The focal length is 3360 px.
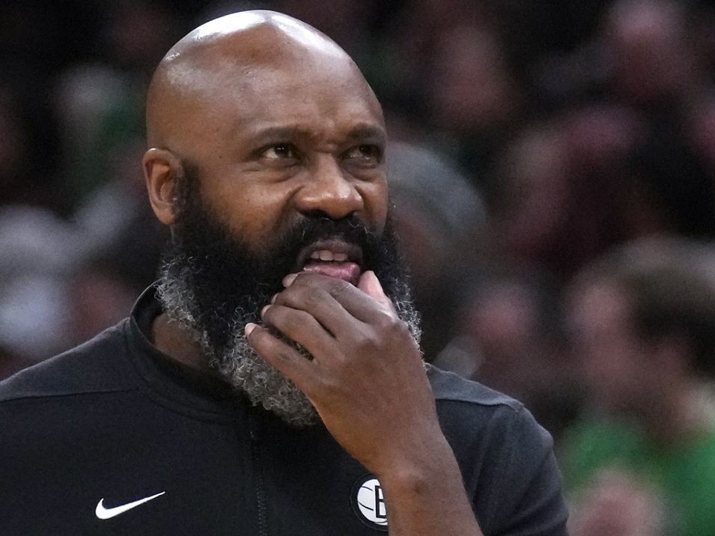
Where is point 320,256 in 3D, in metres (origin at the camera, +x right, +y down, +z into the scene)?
(-0.06, -0.02, 5.23)

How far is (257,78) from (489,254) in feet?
26.7

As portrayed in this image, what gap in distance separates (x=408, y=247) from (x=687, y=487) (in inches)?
49.6

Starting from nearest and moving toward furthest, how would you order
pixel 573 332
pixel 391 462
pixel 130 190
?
1. pixel 391 462
2. pixel 573 332
3. pixel 130 190

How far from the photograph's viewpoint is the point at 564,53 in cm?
1621

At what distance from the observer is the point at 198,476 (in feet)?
17.3

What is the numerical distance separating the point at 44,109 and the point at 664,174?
4.44 metres

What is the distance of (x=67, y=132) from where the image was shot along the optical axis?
1694 centimetres

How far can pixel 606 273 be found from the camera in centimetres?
1011

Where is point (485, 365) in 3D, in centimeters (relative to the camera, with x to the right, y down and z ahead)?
(45, 34, 1180)

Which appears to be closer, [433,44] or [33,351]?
[33,351]

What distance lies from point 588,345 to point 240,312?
4.92m

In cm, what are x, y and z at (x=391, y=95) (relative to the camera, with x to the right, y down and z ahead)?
(16, -81, 1581)

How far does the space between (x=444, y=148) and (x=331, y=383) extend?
1008cm

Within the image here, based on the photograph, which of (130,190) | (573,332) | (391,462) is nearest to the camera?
(391,462)

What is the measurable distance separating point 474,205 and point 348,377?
357 inches

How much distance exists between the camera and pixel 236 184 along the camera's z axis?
5.33 metres

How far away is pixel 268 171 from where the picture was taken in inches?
208

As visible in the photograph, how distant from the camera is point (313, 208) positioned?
205 inches

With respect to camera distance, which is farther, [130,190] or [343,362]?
[130,190]

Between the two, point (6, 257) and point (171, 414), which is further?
point (6, 257)

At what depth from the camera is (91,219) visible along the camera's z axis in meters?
15.4

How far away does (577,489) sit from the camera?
1015cm
